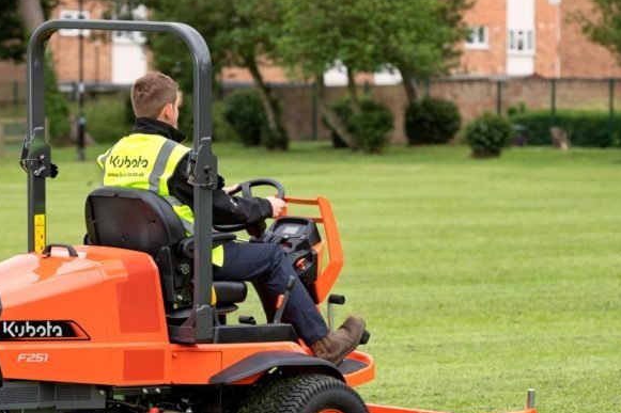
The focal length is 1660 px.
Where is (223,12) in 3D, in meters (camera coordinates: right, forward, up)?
(-3.40, 65.22, 7.63)

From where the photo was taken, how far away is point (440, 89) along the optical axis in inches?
2832

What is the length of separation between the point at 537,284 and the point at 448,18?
183 feet

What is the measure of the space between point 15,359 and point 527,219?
22.3 metres

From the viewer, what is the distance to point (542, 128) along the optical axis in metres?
67.7

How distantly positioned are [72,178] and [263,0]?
71.4 ft

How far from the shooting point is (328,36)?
189ft

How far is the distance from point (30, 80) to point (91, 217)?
94 cm

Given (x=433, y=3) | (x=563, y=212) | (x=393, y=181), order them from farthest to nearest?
(x=433, y=3) > (x=393, y=181) > (x=563, y=212)

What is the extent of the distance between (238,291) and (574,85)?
63.6 meters

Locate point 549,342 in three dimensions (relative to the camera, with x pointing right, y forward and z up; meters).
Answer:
(2.13, 14.78, -1.21)

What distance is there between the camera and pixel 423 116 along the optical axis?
65865mm

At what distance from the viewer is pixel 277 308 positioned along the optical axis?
839 cm

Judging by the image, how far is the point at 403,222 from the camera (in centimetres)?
2858

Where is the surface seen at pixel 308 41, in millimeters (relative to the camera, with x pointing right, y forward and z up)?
(-76, 58471, 5820)

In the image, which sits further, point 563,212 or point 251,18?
point 251,18

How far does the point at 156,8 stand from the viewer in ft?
242

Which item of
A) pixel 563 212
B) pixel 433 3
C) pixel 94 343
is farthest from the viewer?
pixel 433 3

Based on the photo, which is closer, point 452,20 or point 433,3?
point 433,3

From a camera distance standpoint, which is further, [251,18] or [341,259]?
[251,18]

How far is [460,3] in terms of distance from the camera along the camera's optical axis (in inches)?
2924

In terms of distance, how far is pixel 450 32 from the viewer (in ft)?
211

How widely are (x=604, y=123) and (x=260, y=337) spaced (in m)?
60.3
